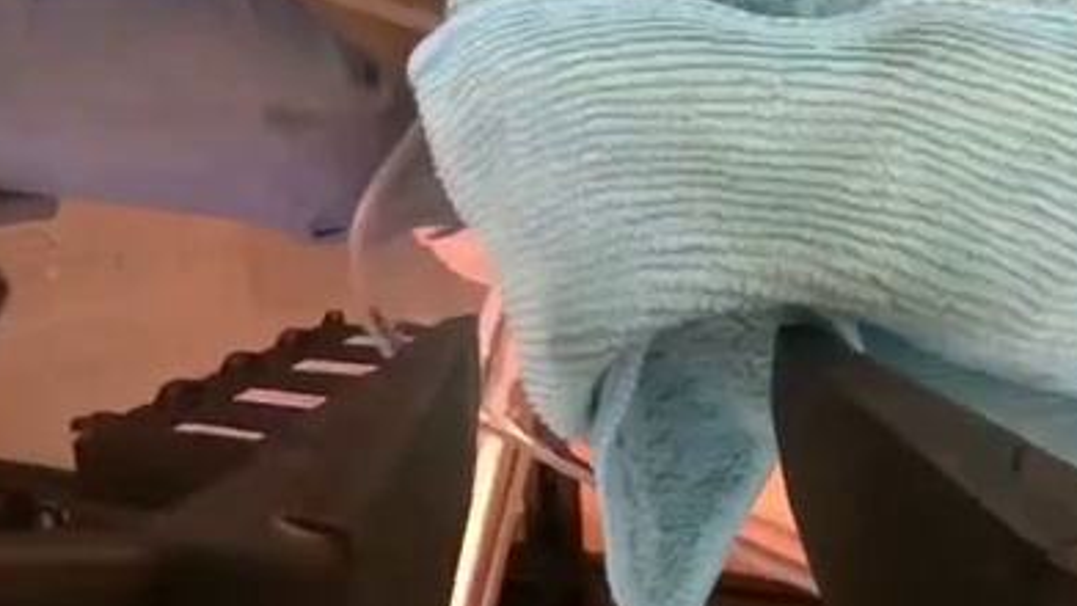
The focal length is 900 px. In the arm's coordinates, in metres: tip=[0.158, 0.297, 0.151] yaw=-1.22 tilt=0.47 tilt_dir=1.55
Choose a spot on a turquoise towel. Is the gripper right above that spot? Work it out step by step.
Turquoise towel: at (1061, 177)
Where the gripper would land: (639, 353)
Error right in the image ≈ 0.045 m
Error up in the image ≈ 0.023 m
Image right, in the arm's axes = (cos(yaw), sin(yaw)) = (cos(-1.22), sin(-1.22)) = (0.344, -0.939)
Image up, in the arm's axes = (-sin(yaw), cos(yaw)) = (0.939, 0.344)
Move = error right × image right + error up × image up = 0.045 × (0.344, -0.939) + 0.023 × (0.939, 0.344) = (0.037, -0.034) m
New position = tip + move = (0.158, 0.297) + (0.037, -0.034) = (0.195, 0.263) m
Distance to move = √(0.037² + (-0.034)²) = 0.050 m
Lined up (within 0.02 m)? 0.050 ≥ 0.02, so no
